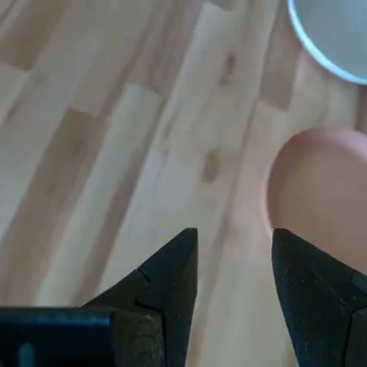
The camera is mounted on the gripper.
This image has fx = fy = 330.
the salmon plate @ 342,201 depth along approach from fingertips (millimetres) = 251
the salmon plate @ 342,201 left-right relation to gripper = right
